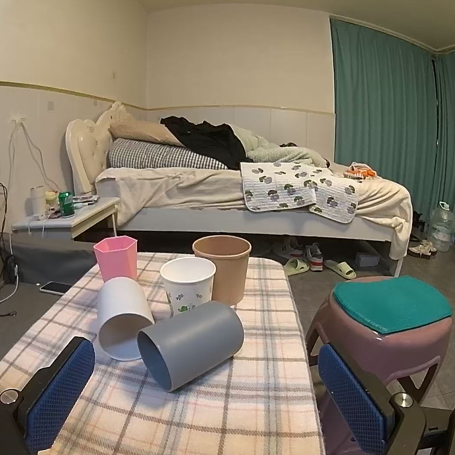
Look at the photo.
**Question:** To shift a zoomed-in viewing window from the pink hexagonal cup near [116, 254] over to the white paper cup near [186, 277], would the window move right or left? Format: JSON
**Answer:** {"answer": "right"}

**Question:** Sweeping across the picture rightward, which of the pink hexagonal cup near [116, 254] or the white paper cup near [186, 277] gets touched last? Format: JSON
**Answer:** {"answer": "the white paper cup"}

